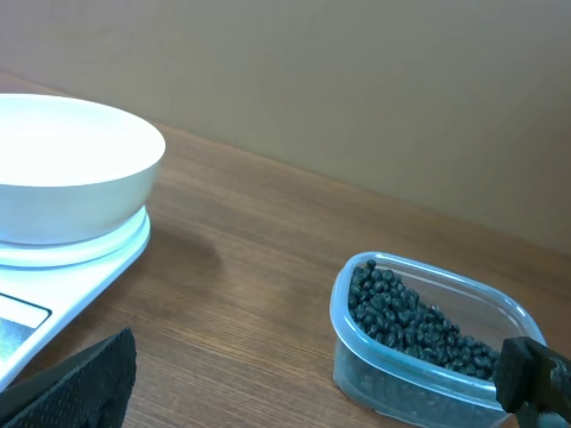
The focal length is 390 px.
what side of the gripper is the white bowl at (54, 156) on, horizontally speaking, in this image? left
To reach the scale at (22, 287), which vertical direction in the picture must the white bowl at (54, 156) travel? down
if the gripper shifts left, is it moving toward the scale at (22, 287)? yes
